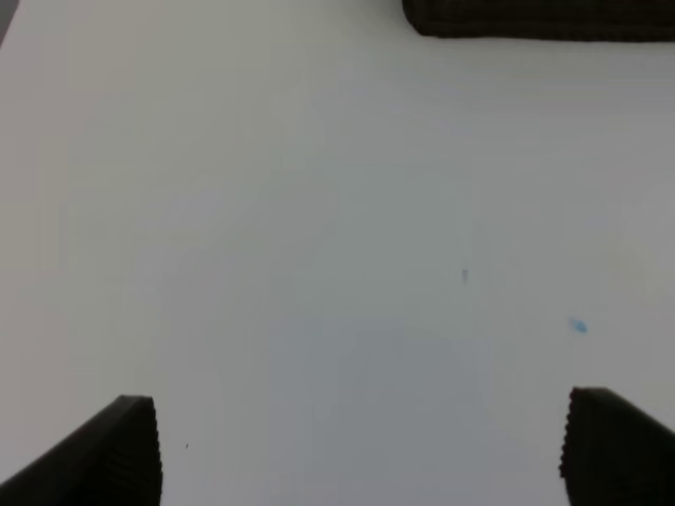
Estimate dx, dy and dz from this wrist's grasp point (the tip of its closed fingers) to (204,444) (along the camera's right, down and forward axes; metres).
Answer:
(-0.082, 0.076, 0.240)

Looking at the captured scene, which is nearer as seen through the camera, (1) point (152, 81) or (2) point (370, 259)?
(2) point (370, 259)

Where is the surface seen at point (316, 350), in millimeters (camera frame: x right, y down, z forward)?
(-16, 57, 390)

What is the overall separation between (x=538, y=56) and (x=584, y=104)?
55 mm

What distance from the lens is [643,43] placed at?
49.8 cm

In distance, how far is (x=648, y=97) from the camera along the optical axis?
476 mm

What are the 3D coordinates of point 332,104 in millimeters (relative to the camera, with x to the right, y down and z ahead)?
(-8, -113, 477)

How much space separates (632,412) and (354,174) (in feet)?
1.16

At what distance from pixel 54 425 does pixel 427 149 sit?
29.7 centimetres

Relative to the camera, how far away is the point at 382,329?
396mm

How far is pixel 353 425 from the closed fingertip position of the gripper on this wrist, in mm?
254

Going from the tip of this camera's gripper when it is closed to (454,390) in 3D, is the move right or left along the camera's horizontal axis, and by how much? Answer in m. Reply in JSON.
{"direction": "right", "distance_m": 0.062}

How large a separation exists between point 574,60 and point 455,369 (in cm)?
26.6

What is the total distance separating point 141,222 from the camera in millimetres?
431

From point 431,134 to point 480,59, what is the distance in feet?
0.27

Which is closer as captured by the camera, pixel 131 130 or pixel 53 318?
pixel 53 318

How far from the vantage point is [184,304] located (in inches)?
15.90

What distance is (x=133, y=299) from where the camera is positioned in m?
0.41

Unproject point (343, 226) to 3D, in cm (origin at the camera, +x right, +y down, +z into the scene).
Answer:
(0.0, -2.1, 43.0)

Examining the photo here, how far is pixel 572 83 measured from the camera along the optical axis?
18.98 inches

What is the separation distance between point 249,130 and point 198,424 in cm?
21.3

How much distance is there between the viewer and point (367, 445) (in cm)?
36.3

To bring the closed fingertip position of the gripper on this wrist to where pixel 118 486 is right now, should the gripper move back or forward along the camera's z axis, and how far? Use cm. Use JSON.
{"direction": "back", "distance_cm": 2.1}

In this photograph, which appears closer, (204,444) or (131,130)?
(204,444)

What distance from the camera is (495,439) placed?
365 mm
